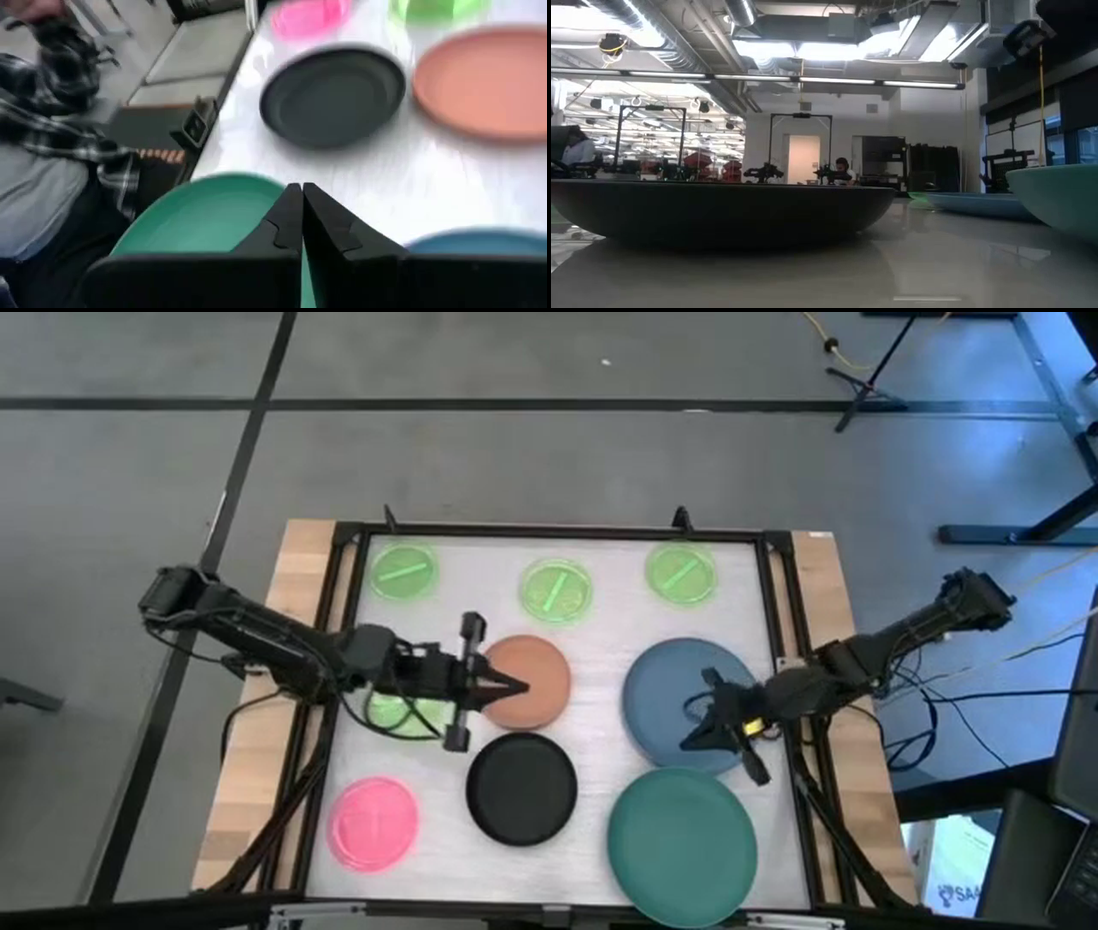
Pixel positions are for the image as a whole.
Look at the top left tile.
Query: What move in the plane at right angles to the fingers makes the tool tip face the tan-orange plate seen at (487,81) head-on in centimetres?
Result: 25.0 to the right and 2.1 up
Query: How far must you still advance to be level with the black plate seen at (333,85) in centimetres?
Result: 33.5
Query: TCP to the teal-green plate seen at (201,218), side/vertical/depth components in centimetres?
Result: 10.5 to the left, 14.0 down and 20.1 forward
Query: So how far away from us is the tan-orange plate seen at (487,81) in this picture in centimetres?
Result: 33.8
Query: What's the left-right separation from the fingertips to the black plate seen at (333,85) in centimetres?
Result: 7.5 to the right
